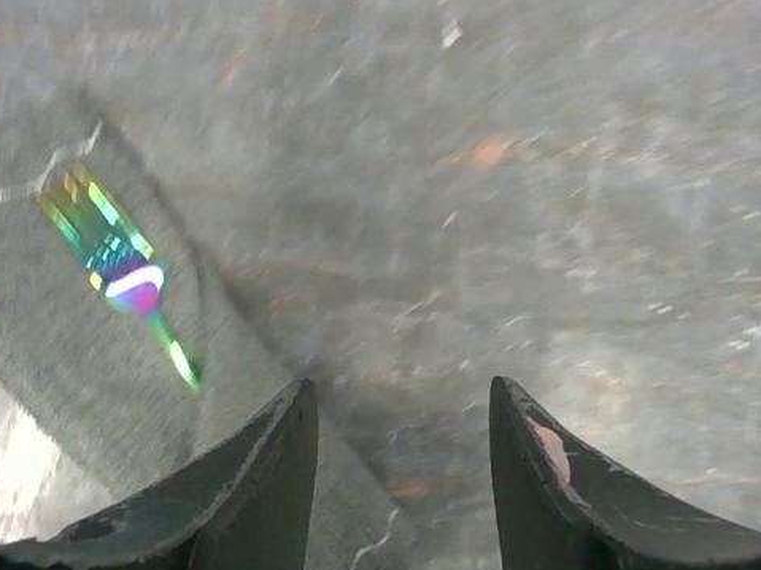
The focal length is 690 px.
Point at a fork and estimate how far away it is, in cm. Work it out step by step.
Location: (115, 262)
Opposite edges: (108, 299), (155, 261)
Span in pixels = √((155 − 108)² + (299 − 261)²) = 60 px
Real span ≈ 2.4 cm
Distance from the camera = focal length × real span / span in pixels = 690 × 2.4 / 60 = 27.6 cm
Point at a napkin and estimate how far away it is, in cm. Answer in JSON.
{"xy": [27, 318], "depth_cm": 27.5}
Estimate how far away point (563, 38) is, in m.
0.34
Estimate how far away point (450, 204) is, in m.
0.33
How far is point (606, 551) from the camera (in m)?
0.06
